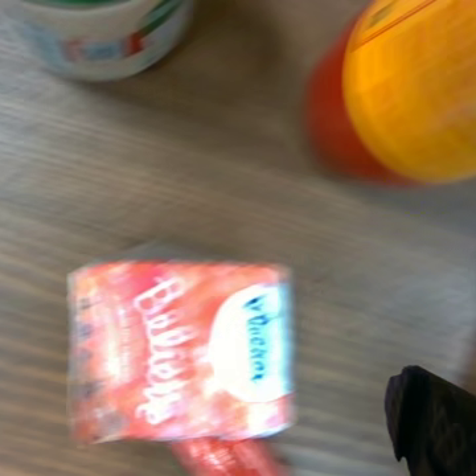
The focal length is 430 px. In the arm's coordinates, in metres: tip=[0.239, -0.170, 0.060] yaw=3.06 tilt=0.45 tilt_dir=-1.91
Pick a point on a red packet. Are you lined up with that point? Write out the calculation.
Red packet: at (183, 321)
Spot straight below the gripper: (175, 343)
Gap right in the picture ≈ 0.003 m
Gap up in the picture ≈ 0.006 m
Picture right, in the arm's axes = (cos(yaw), sin(yaw)) = (cos(3.06), sin(3.06)) = (-0.997, 0.082)
Picture up, in the arm's axes = (-sin(yaw), cos(yaw)) = (-0.082, -0.997)
Move = gap right * picture right + gap up * picture up = 0.003 * (-0.997, 0.082) + 0.006 * (-0.082, -0.997) = (-0.003, -0.006) m
New position = tip + move = (0.239, -0.170) + (-0.003, -0.006) = (0.236, -0.176) m
Distance to move = sqrt((-0.003)^2 + (-0.006)^2) = 0.007 m
Lined up (within 0.02 m)? 0.007 < 0.02, so yes
